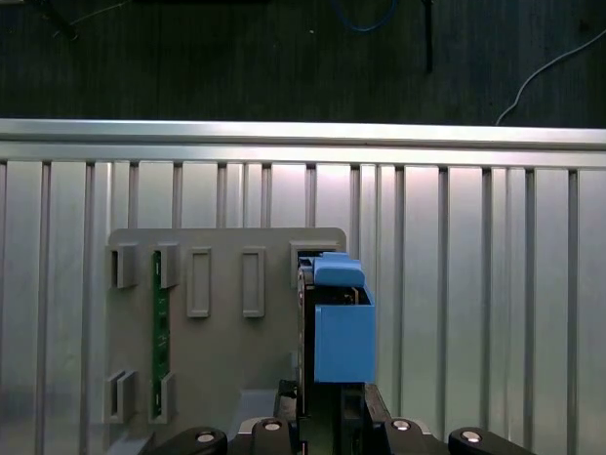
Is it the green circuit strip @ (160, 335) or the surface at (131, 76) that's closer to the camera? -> green circuit strip @ (160, 335)
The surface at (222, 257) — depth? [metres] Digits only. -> 0.332
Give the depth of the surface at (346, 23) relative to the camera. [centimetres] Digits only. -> 117.7
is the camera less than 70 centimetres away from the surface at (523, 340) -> Yes.
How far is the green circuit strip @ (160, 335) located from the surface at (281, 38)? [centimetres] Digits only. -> 108.5
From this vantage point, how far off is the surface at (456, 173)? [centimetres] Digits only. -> 34.6
